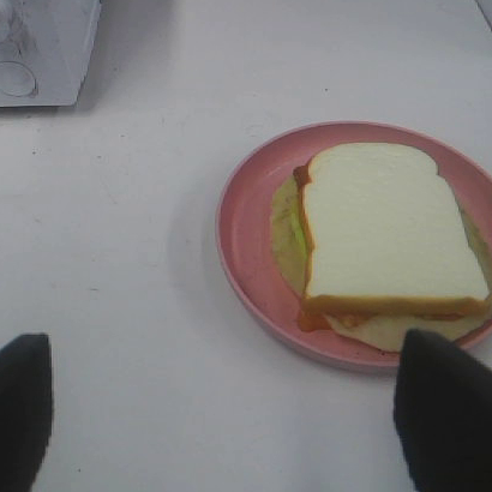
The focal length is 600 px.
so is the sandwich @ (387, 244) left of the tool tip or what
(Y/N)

N

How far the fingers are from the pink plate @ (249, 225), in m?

approximately 0.309m

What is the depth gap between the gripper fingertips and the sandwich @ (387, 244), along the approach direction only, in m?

approximately 0.233m

